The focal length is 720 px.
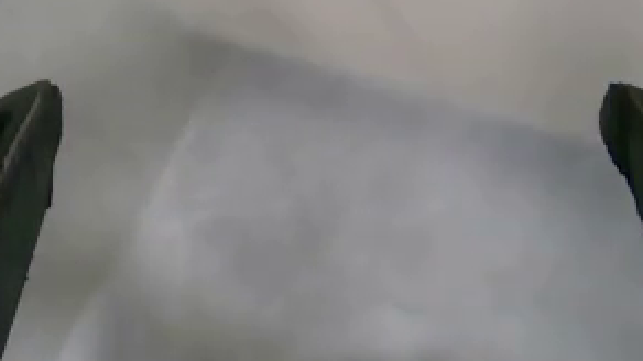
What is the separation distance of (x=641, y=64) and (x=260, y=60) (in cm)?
69.0

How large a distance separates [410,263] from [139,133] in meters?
0.447

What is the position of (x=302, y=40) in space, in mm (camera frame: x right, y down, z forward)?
(-24, -178, 906)

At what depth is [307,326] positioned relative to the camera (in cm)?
96.0

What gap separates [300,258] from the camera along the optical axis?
1002 mm

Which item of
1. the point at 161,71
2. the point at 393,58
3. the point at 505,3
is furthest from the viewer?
the point at 161,71

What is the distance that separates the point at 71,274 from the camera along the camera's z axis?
1.073 metres

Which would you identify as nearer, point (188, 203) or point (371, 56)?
point (371, 56)

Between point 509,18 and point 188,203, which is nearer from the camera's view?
point 509,18

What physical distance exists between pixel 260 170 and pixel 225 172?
0.062 meters

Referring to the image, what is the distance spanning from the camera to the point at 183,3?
992mm

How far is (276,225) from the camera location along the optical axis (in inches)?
40.94

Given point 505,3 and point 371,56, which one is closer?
point 505,3

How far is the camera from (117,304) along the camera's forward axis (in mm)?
1114

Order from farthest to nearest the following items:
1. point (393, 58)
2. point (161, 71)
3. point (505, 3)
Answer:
1. point (161, 71)
2. point (393, 58)
3. point (505, 3)

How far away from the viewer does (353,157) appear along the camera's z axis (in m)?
1.023

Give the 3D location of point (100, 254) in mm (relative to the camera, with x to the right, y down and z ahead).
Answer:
(-338, 111, 1102)

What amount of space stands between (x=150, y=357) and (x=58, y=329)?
6.28 inches

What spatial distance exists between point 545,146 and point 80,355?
0.740m

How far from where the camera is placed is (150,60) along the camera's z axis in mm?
1042

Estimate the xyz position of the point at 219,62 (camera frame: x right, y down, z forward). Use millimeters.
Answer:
(-164, -190, 1143)

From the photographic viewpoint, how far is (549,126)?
79.1cm

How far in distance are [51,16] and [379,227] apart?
1.659 ft
